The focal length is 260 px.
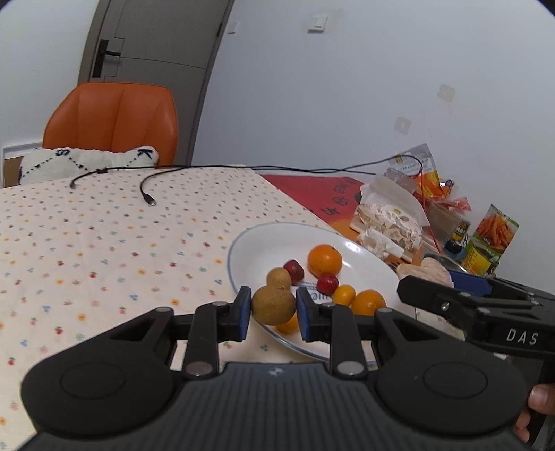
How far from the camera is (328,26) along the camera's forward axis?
838 mm

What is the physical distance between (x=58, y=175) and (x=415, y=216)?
0.87m

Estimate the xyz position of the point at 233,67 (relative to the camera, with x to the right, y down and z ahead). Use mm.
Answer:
(-258, -987, 1314)

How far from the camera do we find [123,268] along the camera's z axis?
0.23m

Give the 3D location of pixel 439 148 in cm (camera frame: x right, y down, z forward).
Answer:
(52.0, -26.5, 67.2)

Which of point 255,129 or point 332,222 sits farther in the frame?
point 255,129

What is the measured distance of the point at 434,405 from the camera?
0.04m

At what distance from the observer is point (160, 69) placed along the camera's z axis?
4.076 feet

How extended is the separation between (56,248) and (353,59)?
1.07 m

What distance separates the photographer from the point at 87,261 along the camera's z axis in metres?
0.21

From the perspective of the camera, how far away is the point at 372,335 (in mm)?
96

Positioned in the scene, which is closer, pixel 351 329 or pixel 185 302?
pixel 351 329

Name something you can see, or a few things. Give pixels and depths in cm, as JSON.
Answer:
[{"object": "white plate", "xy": [258, 248], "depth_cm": 28.3}, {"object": "brown round fruit", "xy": [273, 305], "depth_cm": 14.0}]

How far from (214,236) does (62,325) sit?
21.3 cm

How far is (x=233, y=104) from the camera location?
135.2 centimetres

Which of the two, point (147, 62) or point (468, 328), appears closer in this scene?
point (468, 328)

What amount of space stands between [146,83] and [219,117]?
533 millimetres

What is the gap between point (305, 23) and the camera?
3.000 ft
